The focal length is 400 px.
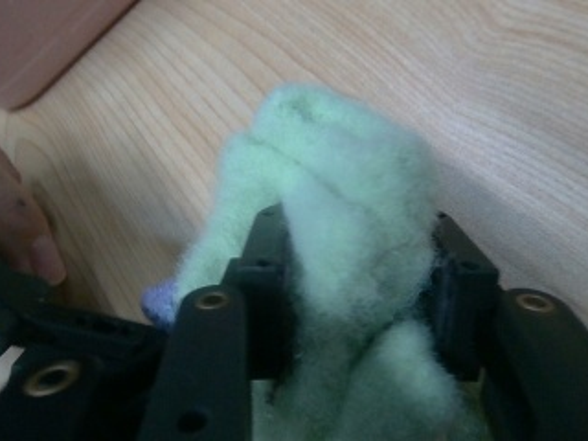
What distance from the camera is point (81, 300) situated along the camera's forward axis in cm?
16.0

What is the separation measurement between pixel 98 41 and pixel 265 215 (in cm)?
19.5

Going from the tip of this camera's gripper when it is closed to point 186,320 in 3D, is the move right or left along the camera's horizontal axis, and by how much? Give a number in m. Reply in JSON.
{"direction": "left", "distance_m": 0.030}

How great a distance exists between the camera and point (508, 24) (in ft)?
0.419

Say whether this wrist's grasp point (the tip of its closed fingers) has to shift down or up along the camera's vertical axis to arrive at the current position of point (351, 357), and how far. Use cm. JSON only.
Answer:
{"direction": "down", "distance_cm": 2.0}

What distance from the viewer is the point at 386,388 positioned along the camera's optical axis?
0.071 metres

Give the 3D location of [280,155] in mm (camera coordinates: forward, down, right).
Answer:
(97, -16, -3)

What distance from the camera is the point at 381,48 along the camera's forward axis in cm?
14.5

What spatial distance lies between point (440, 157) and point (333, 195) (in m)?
0.054

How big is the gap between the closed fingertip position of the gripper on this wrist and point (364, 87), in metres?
0.063

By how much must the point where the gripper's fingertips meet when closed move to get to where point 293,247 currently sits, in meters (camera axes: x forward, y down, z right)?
(-0.029, -0.001, -0.014)

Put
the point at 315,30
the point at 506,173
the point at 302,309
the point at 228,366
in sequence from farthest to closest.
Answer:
the point at 315,30 > the point at 506,173 > the point at 302,309 > the point at 228,366

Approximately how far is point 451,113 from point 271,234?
0.254 ft

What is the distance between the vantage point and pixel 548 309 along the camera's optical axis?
6.6 centimetres

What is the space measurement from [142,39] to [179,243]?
12.3 centimetres

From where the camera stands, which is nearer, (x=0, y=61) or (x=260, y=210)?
(x=260, y=210)

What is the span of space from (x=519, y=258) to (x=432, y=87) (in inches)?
2.46

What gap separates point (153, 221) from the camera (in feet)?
0.522

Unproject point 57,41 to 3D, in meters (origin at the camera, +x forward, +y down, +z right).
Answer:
(0.213, -0.094, -0.124)

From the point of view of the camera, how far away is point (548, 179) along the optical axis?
0.348 feet

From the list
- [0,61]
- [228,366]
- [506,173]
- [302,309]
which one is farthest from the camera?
[0,61]

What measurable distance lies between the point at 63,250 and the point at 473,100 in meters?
0.171

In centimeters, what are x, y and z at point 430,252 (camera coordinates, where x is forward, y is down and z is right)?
(7.9, 0.6, 2.7)

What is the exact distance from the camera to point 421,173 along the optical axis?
8.4 centimetres

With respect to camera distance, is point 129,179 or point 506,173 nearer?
point 506,173

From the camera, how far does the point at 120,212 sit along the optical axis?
16.8 centimetres

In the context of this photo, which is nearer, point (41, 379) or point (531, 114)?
point (41, 379)
